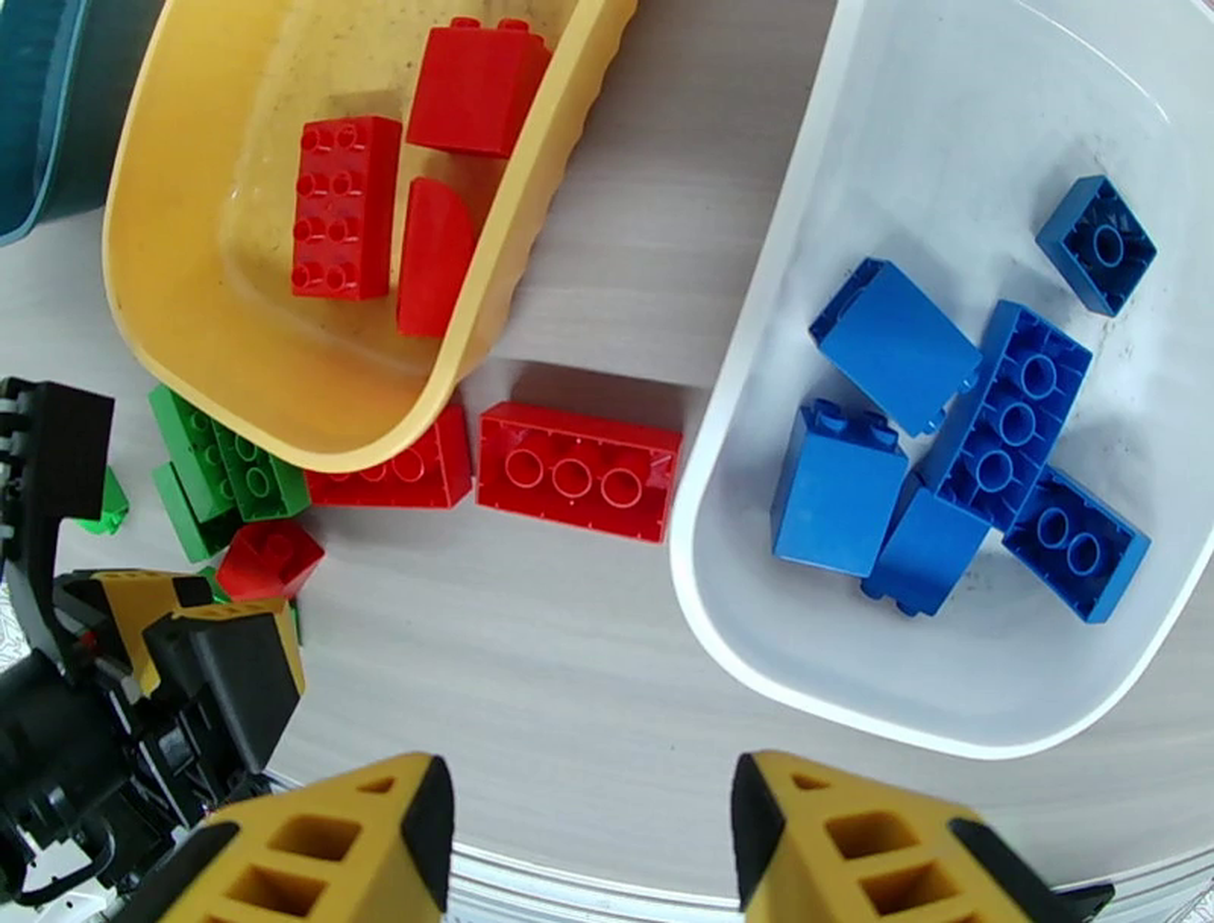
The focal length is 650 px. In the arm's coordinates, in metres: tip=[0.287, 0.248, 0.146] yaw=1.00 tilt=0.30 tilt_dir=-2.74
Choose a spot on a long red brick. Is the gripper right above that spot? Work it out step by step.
Long red brick: at (577, 472)
Going straight down, the gripper lands at: (682, 586)
Offset right in the image ≈ -0.040 m
Offset up in the image ≈ 0.011 m
Image right, in the arm's axes = (cos(yaw), sin(yaw)) = (cos(1.00), sin(1.00)) = (0.540, 0.841)
Image up, in the arm's axes = (-sin(yaw), cos(yaw)) = (-0.841, 0.540)
Move = offset right * image right + offset up * image up = -0.040 * (0.540, 0.841) + 0.011 * (-0.841, 0.540) = (-0.031, -0.028) m
Goal = tip + move = (0.287, 0.248) + (-0.031, -0.028) = (0.256, 0.220) m
Length of the move = sqrt((-0.031)^2 + (-0.028)^2) = 0.042 m
Lined up (within 0.02 m)? 0.042 >= 0.02, so no
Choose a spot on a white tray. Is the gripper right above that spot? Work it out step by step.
White tray: at (940, 122)
Going straight down, the gripper lands at: (682, 586)
Offset right in the image ≈ 0.074 m
Offset up in the image ≈ 0.129 m
Image right, in the arm's axes = (cos(yaw), sin(yaw)) = (cos(1.00), sin(1.00)) = (0.540, 0.841)
Image up, in the arm's axes = (-sin(yaw), cos(yaw)) = (-0.841, 0.540)
Move = offset right * image right + offset up * image up = 0.074 * (0.540, 0.841) + 0.129 * (-0.841, 0.540) = (-0.069, 0.132) m
Goal = tip + move = (0.287, 0.248) + (-0.069, 0.132) = (0.218, 0.380) m
Length of the move = sqrt((-0.069)^2 + 0.132^2) = 0.149 m
Lined up (within 0.02 m)? 0.149 >= 0.02, so no
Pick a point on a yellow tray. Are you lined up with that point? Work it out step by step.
Yellow tray: at (213, 327)
Going straight down, the gripper lands at: (682, 586)
Offset right in the image ≈ -0.177 m
Offset up in the image ≈ 0.065 m
Image right, in the arm's axes = (cos(yaw), sin(yaw)) = (cos(1.00), sin(1.00)) = (0.540, 0.841)
Image up, in the arm's axes = (-sin(yaw), cos(yaw)) = (-0.841, 0.540)
Move = offset right * image right + offset up * image up = -0.177 * (0.540, 0.841) + 0.065 * (-0.841, 0.540) = (-0.150, -0.114) m
Goal = tip + move = (0.287, 0.248) + (-0.150, -0.114) = (0.137, 0.134) m
Length of the move = sqrt((-0.150)^2 + (-0.114)^2) = 0.188 m
Lined up (within 0.02 m)? 0.188 >= 0.02, so no
